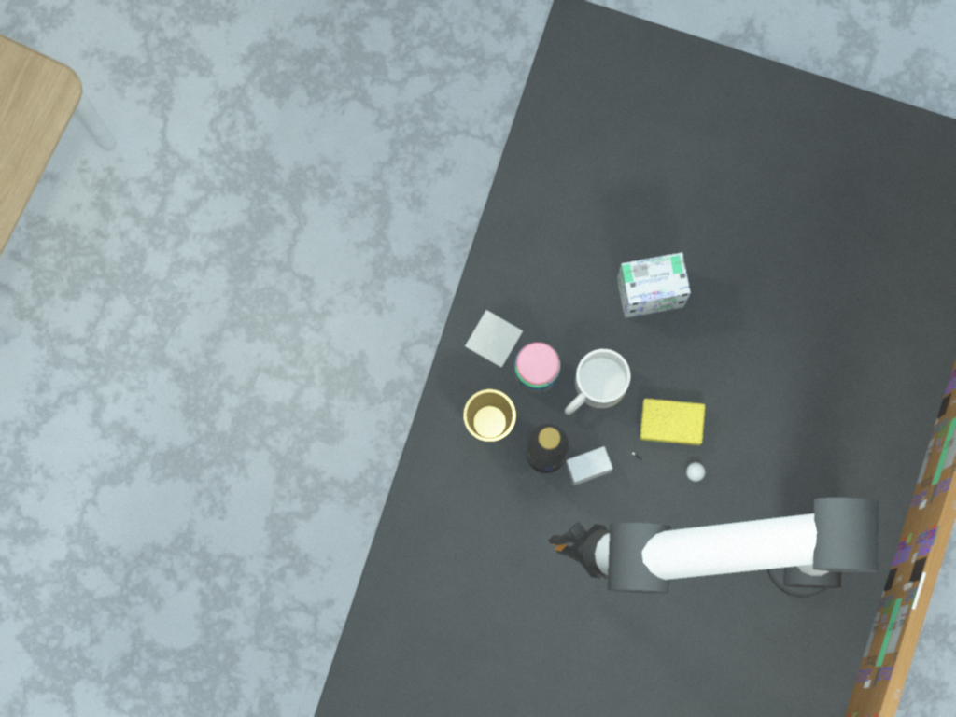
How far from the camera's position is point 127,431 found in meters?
4.899

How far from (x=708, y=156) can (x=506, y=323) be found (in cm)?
40.1

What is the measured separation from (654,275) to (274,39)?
49.60 inches

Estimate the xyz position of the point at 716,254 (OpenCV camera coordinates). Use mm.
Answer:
(362, -158, 4150)

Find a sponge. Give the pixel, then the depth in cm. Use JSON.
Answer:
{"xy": [672, 422], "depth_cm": 408.0}

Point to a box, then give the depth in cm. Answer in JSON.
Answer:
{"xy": [588, 466], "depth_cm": 404.9}

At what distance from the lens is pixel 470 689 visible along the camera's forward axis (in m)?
4.066

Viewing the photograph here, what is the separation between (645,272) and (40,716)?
1518 millimetres

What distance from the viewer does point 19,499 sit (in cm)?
488.4

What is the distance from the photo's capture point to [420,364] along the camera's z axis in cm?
491.2

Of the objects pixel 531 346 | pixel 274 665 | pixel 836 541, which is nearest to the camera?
pixel 836 541

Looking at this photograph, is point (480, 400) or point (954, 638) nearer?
point (480, 400)

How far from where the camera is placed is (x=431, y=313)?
4924 millimetres

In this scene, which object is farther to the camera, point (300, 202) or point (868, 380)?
point (300, 202)

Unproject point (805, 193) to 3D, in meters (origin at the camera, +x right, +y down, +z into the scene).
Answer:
(0.498, -0.251, 4.161)

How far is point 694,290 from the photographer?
13.591 ft

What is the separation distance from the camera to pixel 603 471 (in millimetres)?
4051

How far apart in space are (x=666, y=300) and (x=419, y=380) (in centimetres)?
96.9

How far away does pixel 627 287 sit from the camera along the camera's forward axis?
400.0 cm
